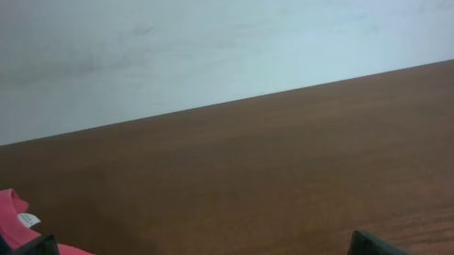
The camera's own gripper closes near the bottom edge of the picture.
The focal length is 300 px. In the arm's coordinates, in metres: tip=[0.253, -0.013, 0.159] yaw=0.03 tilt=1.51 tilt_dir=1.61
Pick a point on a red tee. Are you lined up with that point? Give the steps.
Red tee: at (14, 225)
Spot straight below the gripper: below the image
Offset right in the image ≈ -0.192 m
Offset up in the image ≈ 0.131 m
Image right, in the arm's axes = (cos(yaw), sin(yaw)) = (cos(0.03), sin(0.03)) = (1.000, 0.030)
Image up, in the arm's axes = (-sin(yaw), cos(yaw)) = (-0.030, 1.000)
Move = offset right · image right + offset up · image up = -0.192 · (1.000, 0.030) + 0.131 · (-0.030, 1.000) = (-0.196, 0.125) m
Goal = tip + move = (0.253, -0.013) + (-0.196, 0.125) = (0.057, 0.112) m
Length of the move = √((-0.196)² + 0.125²) = 0.232 m
Lined up (within 0.02 m)? 0.232 ≥ 0.02, so no
